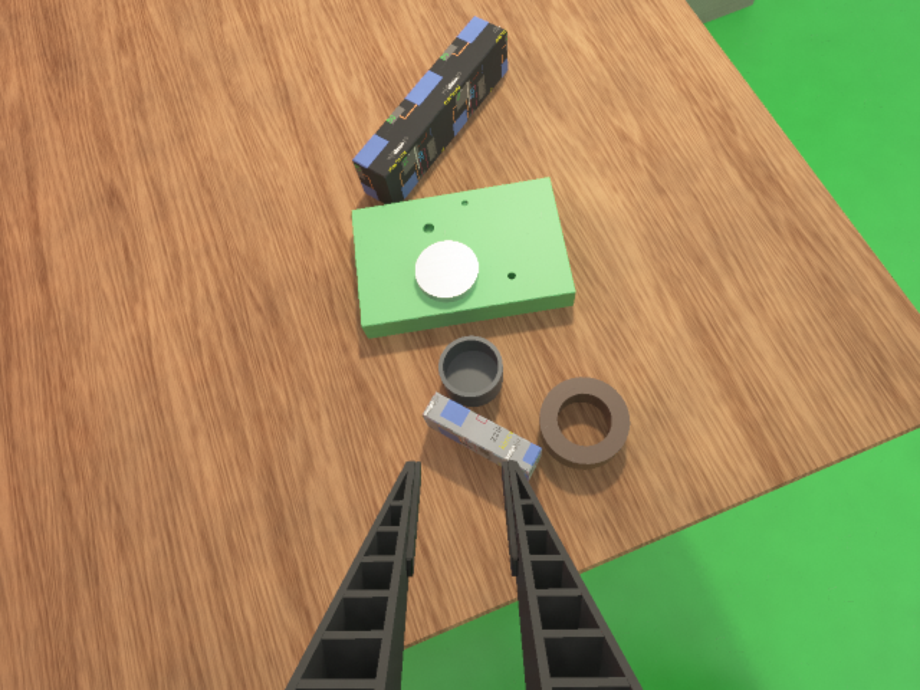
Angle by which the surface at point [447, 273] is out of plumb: 90 deg
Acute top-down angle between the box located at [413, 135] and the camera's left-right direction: 55 deg
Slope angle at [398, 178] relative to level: 90 deg
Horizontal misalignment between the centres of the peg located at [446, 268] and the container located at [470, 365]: 3 in
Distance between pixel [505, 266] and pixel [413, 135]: 4 in
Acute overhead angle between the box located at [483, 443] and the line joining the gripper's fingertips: 30 deg
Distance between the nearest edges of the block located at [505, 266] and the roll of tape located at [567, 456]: 2 in
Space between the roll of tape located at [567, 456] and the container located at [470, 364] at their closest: 1 in
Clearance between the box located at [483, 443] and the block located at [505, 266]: 2 in
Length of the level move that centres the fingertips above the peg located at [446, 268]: 6 in
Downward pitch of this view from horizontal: 68 deg
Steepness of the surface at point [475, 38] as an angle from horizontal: 0 deg
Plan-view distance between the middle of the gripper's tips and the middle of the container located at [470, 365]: 4 in
